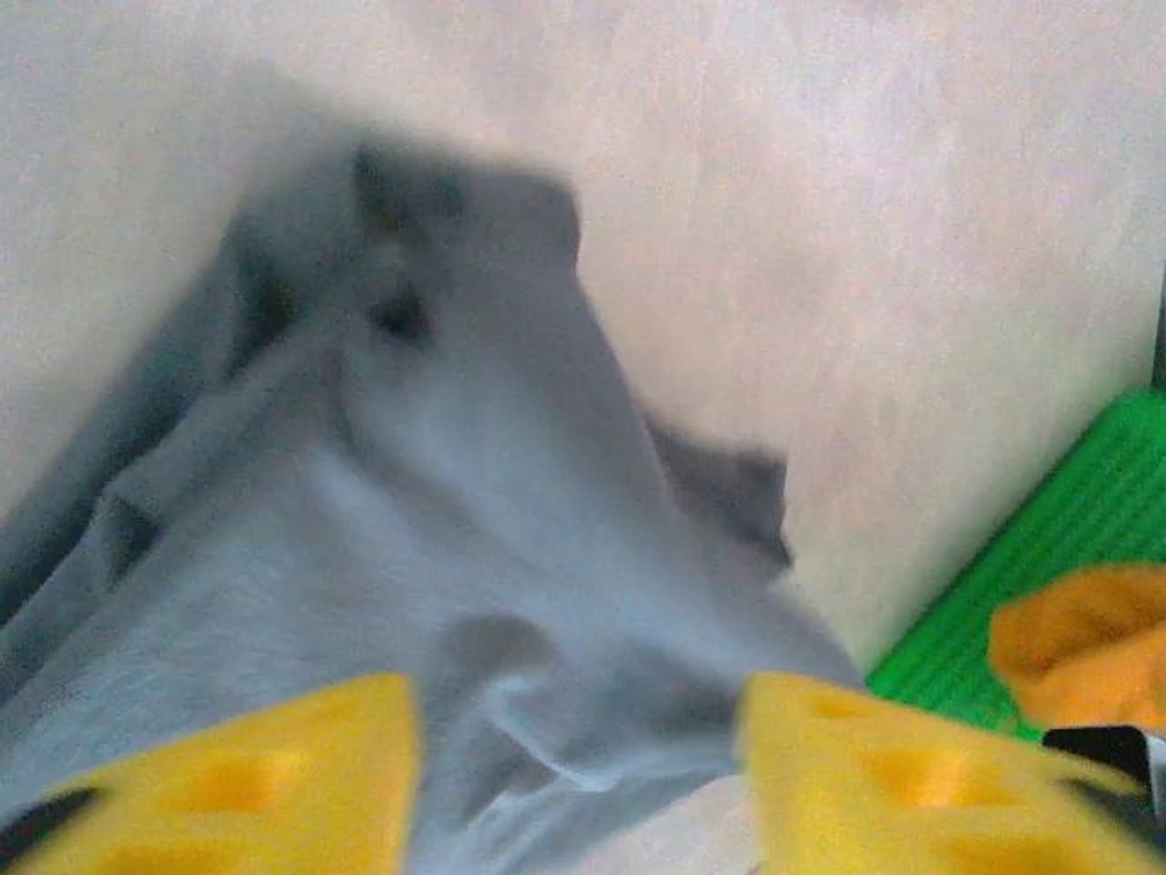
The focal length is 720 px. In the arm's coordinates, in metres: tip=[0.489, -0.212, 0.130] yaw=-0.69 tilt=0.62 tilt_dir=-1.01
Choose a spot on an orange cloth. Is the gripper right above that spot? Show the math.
Orange cloth: pixel (1079, 648)
Going straight down, the gripper lands at: (349, 414)
Gap right in the picture ≈ 0.334 m
Gap up in the picture ≈ -0.242 m
Picture right, in the arm's axes = (cos(yaw), sin(yaw)) = (cos(-0.69), sin(-0.69)) = (0.771, -0.637)
Picture up, in the arm's axes = (-sin(yaw), cos(yaw)) = (0.637, 0.771)
Move = gap right × picture right + gap up × picture up = 0.334 × (0.771, -0.637) + (-0.242) × (0.637, 0.771) = (0.103, -0.399) m
Target = tip + move = (0.489, -0.212) + (0.103, -0.399) = (0.592, -0.611) m
Length of the move = √(0.103² + (-0.399)²) = 0.412 m
Lined up (within 0.02 m)? 0.412 ≥ 0.02, so no
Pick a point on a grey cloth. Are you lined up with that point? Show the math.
Grey cloth: pixel (378, 456)
Going straight down, the gripper lands at: (349, 414)
Gap right in the picture ≈ 0.003 m
Gap up in the picture ≈ -0.012 m
Picture right, in the arm's axes = (cos(yaw), sin(yaw)) = (cos(-0.69), sin(-0.69)) = (0.771, -0.637)
Picture up, in the arm's axes = (-sin(yaw), cos(yaw)) = (0.637, 0.771)
Move = gap right × picture right + gap up × picture up = 0.003 × (0.771, -0.637) + (-0.012) × (0.637, 0.771) = (-0.005, -0.011) m
Target = tip + move = (0.489, -0.212) + (-0.005, -0.011) = (0.484, -0.223) m
Length of the move = √((-0.005)² + (-0.011)²) = 0.012 m
Lined up (within 0.02 m)? 0.012 < 0.02, so yes
